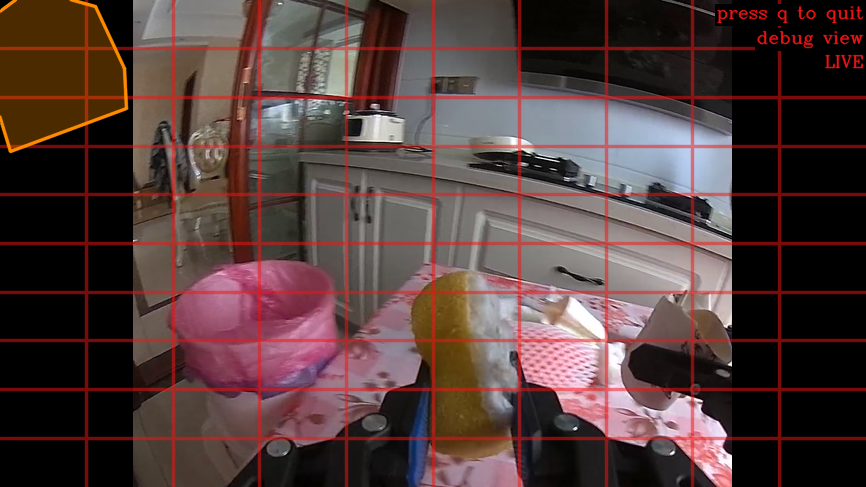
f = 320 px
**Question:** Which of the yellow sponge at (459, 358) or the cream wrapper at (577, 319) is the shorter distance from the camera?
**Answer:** The yellow sponge.

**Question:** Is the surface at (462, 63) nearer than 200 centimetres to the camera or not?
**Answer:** Yes.

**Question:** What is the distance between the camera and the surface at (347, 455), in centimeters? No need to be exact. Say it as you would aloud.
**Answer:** Six centimetres.

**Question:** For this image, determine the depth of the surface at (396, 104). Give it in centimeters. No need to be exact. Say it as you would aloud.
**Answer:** One hundred sixty-one centimetres.

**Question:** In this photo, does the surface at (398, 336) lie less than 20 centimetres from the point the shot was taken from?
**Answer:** No.

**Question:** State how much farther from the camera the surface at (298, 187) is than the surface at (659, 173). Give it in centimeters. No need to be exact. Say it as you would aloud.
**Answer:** Forty-seven centimetres.

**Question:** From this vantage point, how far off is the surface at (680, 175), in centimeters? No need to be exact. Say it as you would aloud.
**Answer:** Ninety-five centimetres.

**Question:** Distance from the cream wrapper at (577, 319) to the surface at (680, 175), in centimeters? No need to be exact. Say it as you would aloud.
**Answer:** Ninety-nine centimetres.

